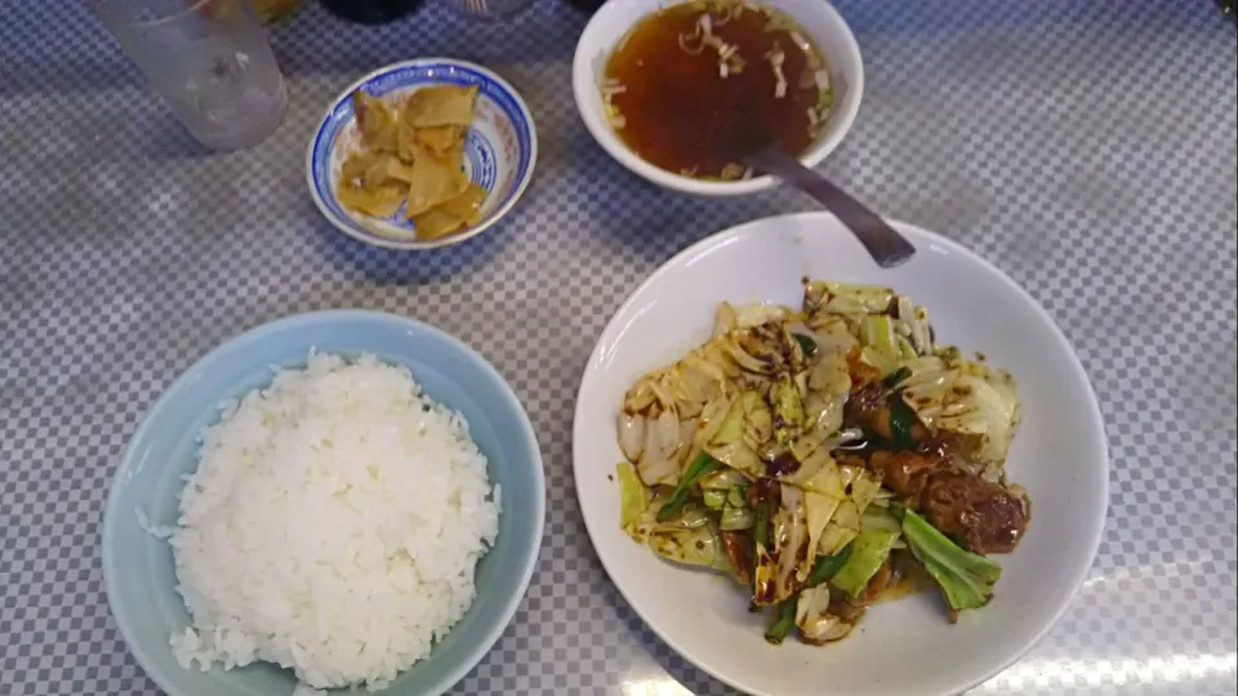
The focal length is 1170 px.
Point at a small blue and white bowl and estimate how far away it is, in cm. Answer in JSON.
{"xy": [481, 148], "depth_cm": 54.4}
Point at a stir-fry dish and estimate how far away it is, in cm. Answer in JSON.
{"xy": [827, 462], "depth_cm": 45.4}
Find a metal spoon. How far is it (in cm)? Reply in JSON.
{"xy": [837, 205], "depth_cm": 48.8}
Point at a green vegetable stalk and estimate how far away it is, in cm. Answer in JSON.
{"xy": [951, 565], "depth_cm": 43.7}
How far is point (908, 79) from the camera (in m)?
0.59
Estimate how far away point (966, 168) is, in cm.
56.2
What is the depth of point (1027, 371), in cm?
47.7
